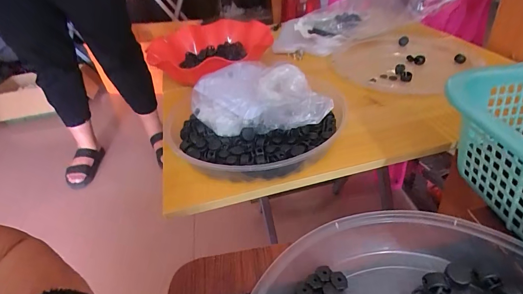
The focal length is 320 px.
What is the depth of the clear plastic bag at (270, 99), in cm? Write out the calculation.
Edge pixels: (192, 111), (332, 100)
Physical size ~ 18.1 cm
Apparent size = sqrt((332 - 192)**2 + (111 - 100)**2) = 140 px
Distance from the camera = focal length * physical size / apparent size = 320 * 18.1 / 140 = 41.4 cm
